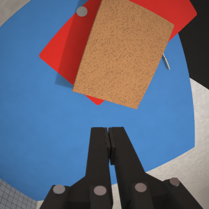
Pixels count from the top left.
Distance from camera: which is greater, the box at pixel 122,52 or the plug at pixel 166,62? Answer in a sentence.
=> Ranking the box at pixel 122,52 and the plug at pixel 166,62 by depth, the farther comes out as the plug.
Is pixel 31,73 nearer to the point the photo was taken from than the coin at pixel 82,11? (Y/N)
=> N
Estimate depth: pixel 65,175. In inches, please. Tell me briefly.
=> The range from the camera to pixel 65,175 is 20.8in.
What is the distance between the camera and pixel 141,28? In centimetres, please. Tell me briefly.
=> The distance from the camera to pixel 141,28 is 25.0cm.
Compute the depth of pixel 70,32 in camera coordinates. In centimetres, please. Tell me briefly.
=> Measured from the camera, pixel 70,32 is 27.9cm away.
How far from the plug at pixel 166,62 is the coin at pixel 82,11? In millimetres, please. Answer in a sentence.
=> Taking depth into account, the coin at pixel 82,11 and the plug at pixel 166,62 are 239mm apart.
